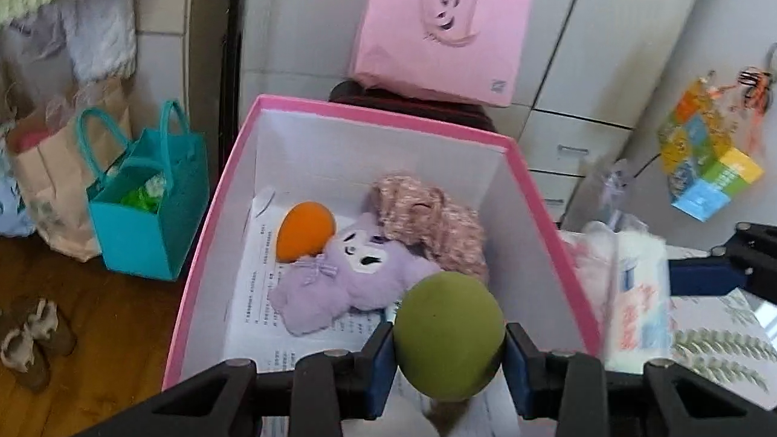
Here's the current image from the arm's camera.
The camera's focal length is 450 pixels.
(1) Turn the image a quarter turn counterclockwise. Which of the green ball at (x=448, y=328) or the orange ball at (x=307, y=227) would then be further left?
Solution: The orange ball.
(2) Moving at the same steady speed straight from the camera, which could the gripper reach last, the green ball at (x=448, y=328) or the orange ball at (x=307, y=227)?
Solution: The orange ball.
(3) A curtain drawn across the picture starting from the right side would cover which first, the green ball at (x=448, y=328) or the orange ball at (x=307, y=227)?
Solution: The green ball.
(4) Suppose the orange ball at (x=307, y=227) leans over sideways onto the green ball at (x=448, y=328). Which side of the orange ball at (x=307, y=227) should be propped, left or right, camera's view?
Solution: Right.
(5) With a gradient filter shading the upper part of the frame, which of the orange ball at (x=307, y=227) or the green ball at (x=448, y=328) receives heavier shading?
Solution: The orange ball.
